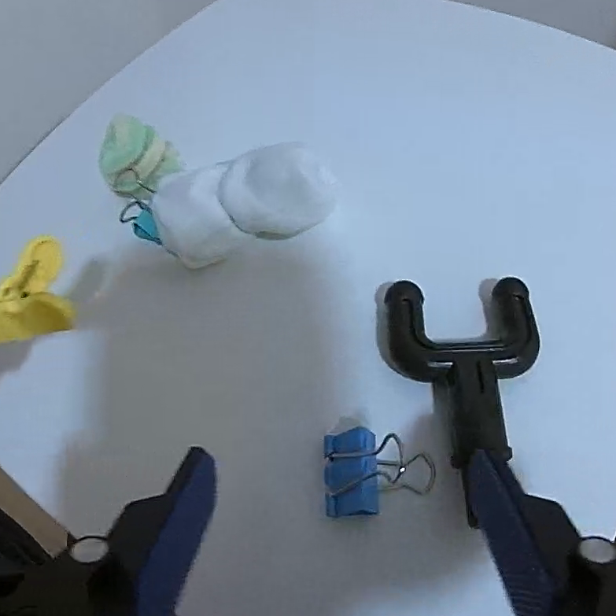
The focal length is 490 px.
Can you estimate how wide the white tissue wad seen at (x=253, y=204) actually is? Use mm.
It measures about 38 millimetres.

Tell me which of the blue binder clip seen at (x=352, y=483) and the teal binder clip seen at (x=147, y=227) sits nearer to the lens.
The blue binder clip is the nearer one.

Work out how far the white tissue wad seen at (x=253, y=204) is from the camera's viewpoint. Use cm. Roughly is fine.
16 centimetres from the camera.

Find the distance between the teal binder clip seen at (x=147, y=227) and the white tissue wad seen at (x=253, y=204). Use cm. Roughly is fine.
They're about 6 centimetres apart.

